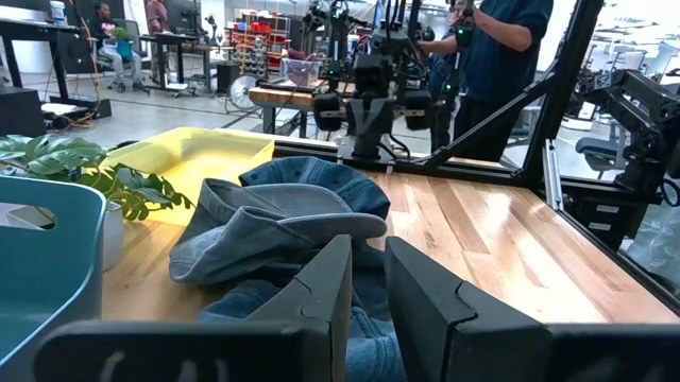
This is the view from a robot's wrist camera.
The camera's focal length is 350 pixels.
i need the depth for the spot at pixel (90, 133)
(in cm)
That's 327.8 cm.

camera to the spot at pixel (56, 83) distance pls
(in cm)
Roughly 402.7 cm.

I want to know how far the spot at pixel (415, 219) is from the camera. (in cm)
55.7 cm from the camera.

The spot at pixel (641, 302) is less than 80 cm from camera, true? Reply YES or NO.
YES

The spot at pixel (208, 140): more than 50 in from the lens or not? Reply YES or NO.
NO

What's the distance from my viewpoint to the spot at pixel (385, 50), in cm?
The spot at pixel (385, 50) sits about 56.9 cm away.

